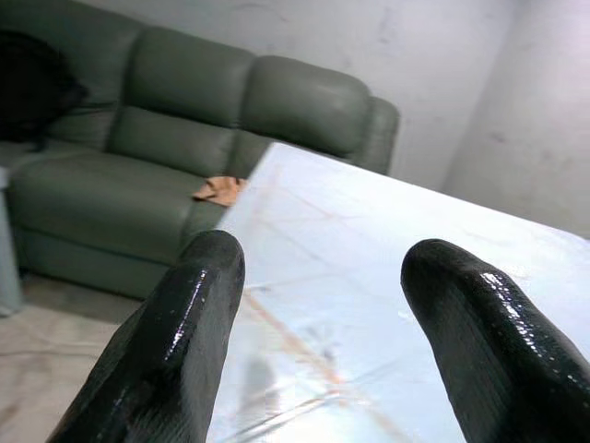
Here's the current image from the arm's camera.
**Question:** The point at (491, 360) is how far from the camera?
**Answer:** Around 0.064m.

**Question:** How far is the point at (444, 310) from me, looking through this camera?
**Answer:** It's roughly 0.082m from the lens.

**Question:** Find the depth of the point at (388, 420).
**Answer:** Depth: 0.222m.

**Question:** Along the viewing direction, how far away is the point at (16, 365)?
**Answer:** Maybe 0.918m.

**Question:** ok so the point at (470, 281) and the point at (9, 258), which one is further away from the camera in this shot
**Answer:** The point at (9, 258) is the more distant one.

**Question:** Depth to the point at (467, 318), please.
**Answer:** It's about 0.072m away.

